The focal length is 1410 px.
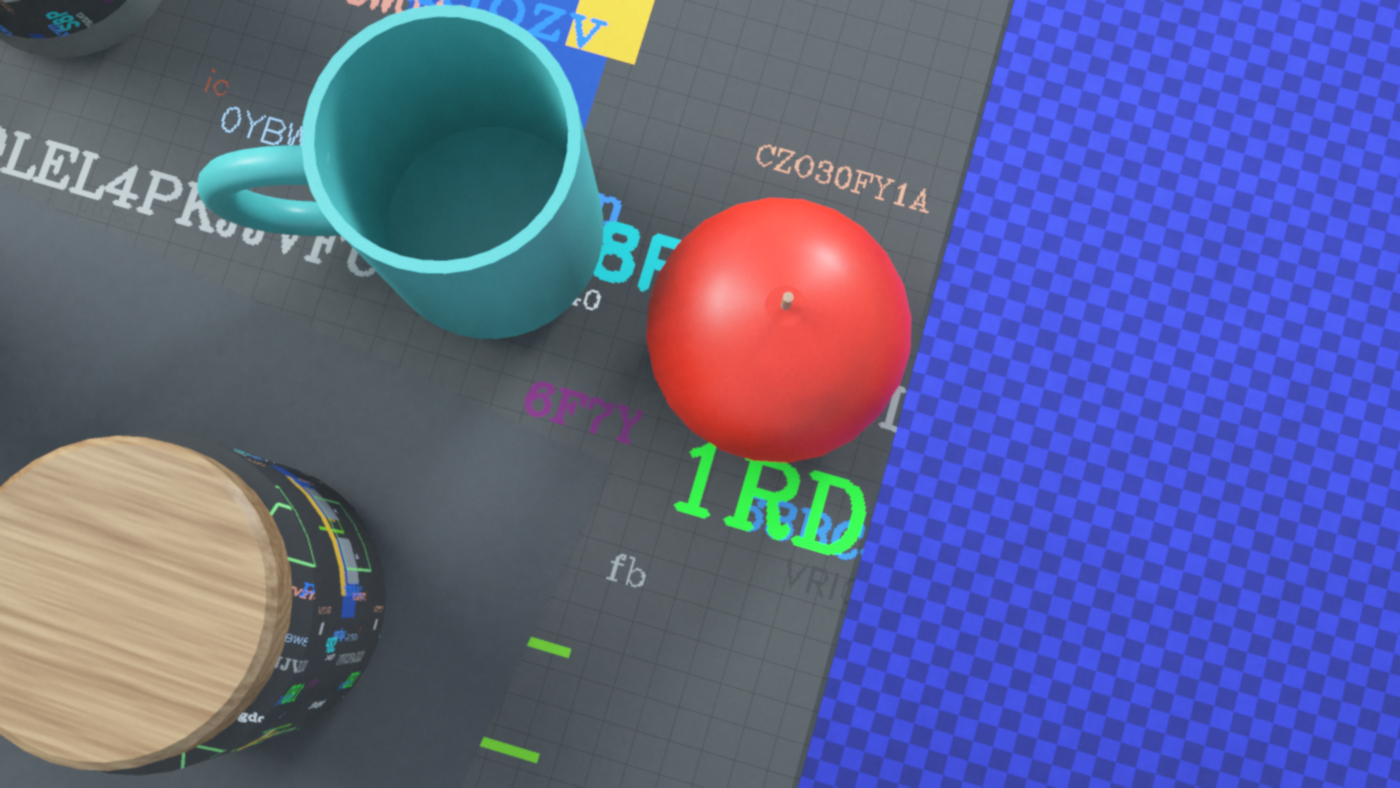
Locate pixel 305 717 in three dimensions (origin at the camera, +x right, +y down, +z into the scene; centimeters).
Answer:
(-10.5, 8.6, 37.4)

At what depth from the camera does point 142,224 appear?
0.425 m

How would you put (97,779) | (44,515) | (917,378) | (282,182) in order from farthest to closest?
1. (917,378)
2. (97,779)
3. (282,182)
4. (44,515)

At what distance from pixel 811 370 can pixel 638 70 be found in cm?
13.1

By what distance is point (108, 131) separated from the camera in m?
0.429

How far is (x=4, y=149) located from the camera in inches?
16.87

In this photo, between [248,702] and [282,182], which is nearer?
[248,702]

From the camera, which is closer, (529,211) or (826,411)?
(826,411)

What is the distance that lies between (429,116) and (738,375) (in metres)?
0.125

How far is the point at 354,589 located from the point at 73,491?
0.261 feet

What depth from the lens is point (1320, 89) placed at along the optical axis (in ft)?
4.570

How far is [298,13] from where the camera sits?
43.5 centimetres

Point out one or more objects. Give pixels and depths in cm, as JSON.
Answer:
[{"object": "jar", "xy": [176, 602], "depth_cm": 30.8}]

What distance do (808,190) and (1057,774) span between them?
1.007 metres

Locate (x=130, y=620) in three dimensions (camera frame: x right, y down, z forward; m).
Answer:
(-0.125, 0.050, 0.307)

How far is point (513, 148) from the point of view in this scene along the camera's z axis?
425mm

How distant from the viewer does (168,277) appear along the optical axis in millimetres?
423

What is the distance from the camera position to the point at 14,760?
1.319 feet
